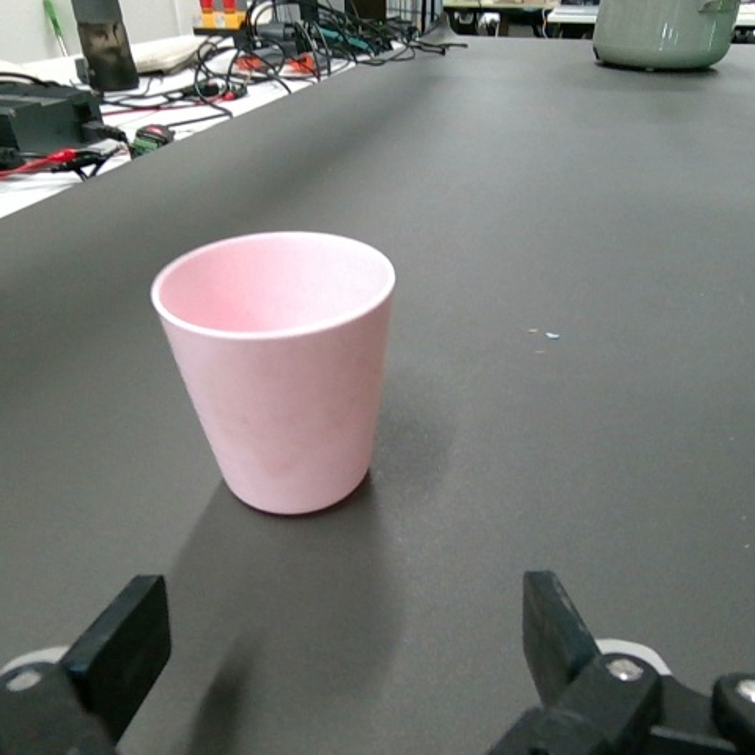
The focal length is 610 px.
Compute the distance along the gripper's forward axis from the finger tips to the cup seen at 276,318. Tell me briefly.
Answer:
Approx. 7.6 cm.
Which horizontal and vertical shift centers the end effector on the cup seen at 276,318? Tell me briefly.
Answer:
Approximately 3.2 cm to the left and 8.1 cm up.
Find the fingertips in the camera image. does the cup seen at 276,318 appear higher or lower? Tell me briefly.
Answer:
In the camera image, the cup seen at 276,318 appears higher than the fingertips.
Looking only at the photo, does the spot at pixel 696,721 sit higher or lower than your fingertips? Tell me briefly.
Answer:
In the photo, the spot at pixel 696,721 appears lower than the fingertips.
